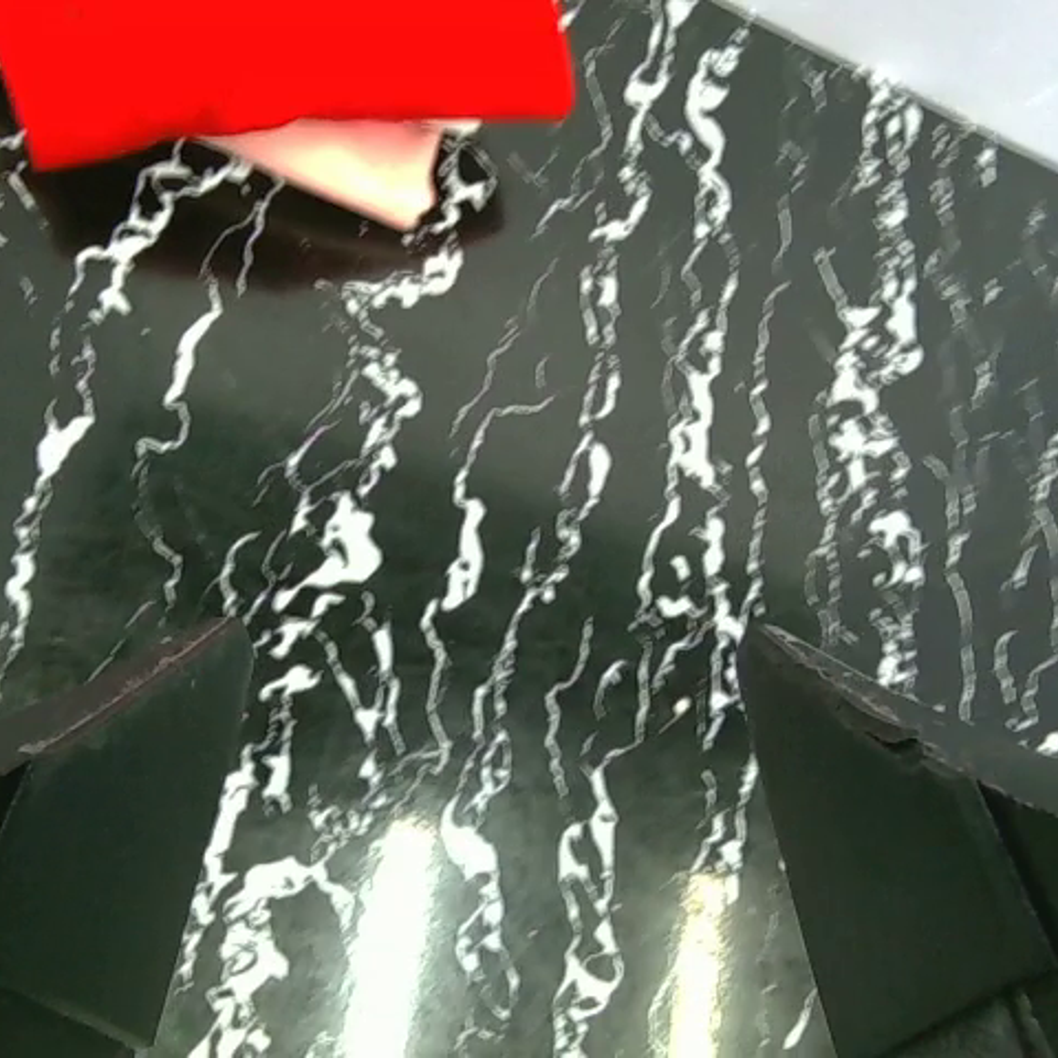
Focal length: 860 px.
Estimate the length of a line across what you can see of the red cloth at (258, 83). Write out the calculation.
Real size ~ 23.7 cm
Opposite edges: (7, 83), (571, 83)
Size in the image = 571 - 7 = 564 px
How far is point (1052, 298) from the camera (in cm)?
57.1
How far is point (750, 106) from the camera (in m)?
0.526
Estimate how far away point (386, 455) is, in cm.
39.5
